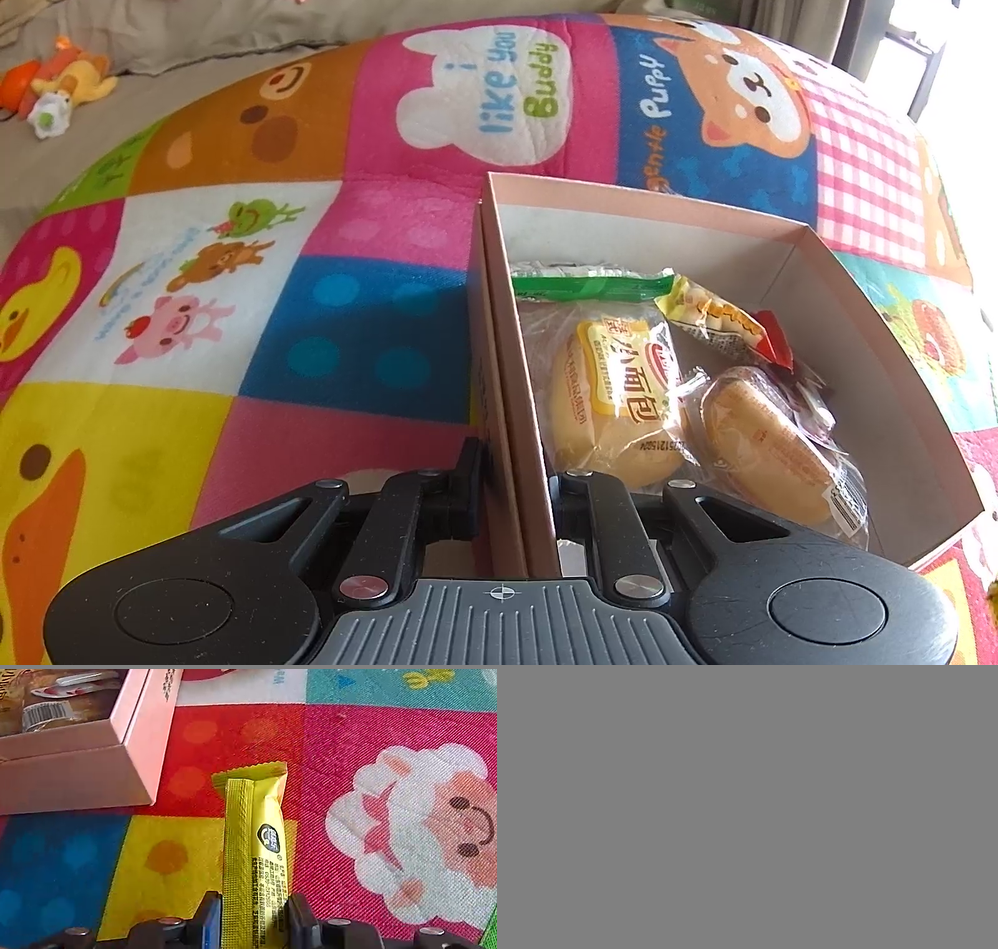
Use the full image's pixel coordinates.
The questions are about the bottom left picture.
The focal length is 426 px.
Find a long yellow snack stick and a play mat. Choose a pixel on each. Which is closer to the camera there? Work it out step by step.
Long yellow snack stick: pixel (256, 849), depth ≈ 13.1 cm
Play mat: pixel (417, 690), depth ≈ 28.6 cm
Comparison: 13.1 < 28.6
Closer: long yellow snack stick
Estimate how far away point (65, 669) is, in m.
0.301
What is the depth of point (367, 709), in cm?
28.0
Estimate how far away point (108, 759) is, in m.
0.222
